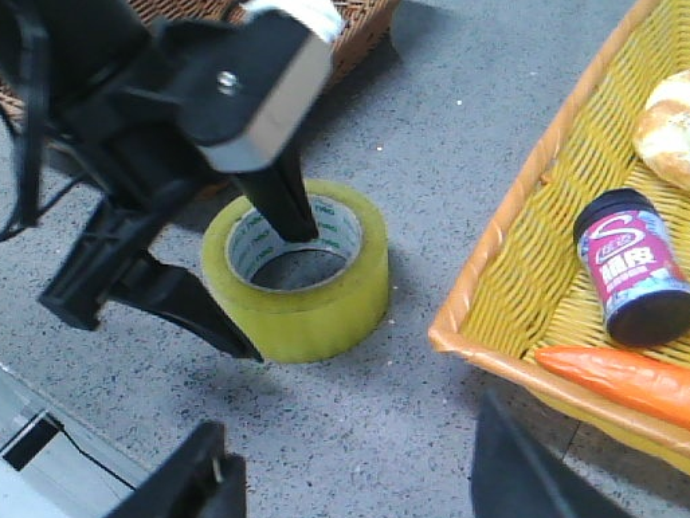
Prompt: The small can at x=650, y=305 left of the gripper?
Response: no

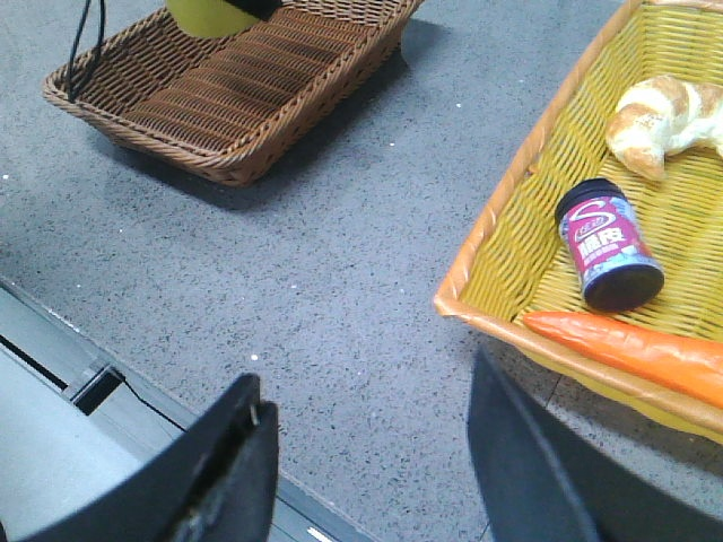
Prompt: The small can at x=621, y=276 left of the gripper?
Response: no

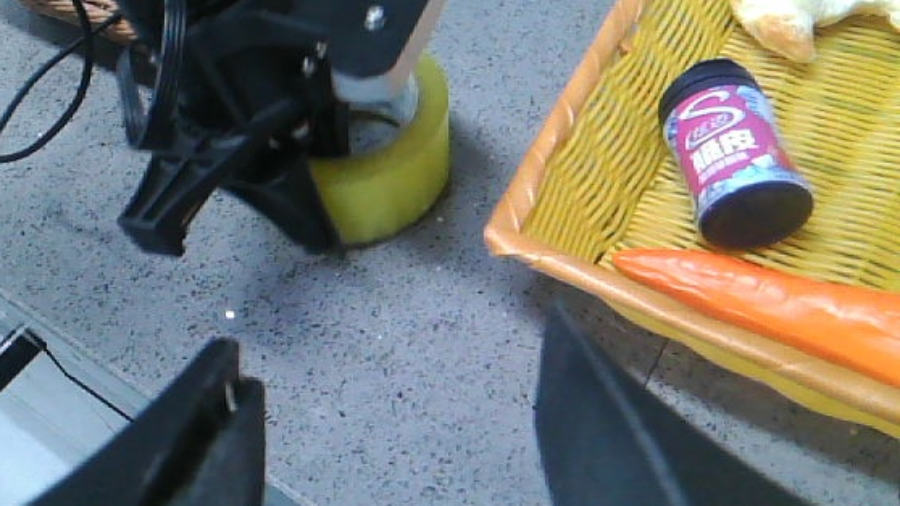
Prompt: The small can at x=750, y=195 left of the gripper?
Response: no

